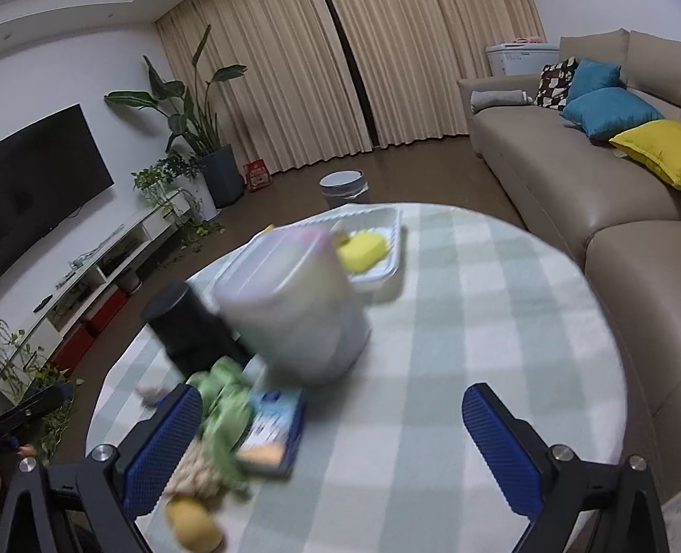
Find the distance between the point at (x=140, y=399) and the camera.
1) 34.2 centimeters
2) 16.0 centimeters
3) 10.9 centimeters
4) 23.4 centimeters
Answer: 1)
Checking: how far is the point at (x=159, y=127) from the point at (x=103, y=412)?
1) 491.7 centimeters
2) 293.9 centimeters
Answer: 2)
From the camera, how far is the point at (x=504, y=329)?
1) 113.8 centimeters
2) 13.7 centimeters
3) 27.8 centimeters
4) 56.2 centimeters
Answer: 3)
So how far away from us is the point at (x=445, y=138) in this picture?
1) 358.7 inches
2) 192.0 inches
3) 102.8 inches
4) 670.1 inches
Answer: 3)
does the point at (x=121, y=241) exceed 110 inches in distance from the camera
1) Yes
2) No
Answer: 2)
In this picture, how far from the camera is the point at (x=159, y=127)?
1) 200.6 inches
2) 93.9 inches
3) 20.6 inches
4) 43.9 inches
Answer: 2)
